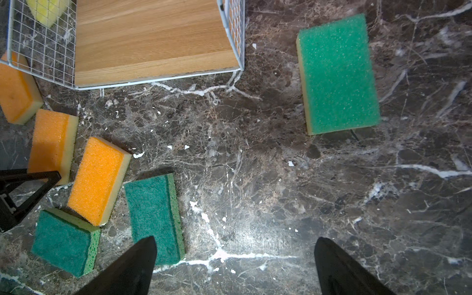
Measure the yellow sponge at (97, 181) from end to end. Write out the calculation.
Physical size ≈ 12.0 cm
Opposite edges: (85, 218), (111, 143)
Size in the image = √((111 - 85)² + (218 - 143)²) = 79 px
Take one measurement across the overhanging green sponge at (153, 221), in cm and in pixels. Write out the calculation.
Physical size ≈ 7.3 cm
Opposite edges: (131, 225), (179, 217)
Size in the image = √((179 - 131)² + (225 - 217)²) = 49 px
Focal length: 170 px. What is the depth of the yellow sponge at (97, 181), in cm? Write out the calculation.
Distance = focal length · physical size / size in the image = 170 · 12.0 / 79 = 25.8 cm
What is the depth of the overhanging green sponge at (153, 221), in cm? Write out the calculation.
Distance = focal length · physical size / size in the image = 170 · 7.3 / 49 = 25.3 cm
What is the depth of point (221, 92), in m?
0.240
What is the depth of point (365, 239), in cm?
19.5
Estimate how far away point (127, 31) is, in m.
0.264
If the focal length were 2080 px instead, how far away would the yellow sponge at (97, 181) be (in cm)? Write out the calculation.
Distance = focal length · physical size / size in the image = 2080 · 12.0 / 79 = 315.9 cm
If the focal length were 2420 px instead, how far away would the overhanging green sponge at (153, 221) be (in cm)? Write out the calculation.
Distance = focal length · physical size / size in the image = 2420 · 7.3 / 49 = 360.5 cm
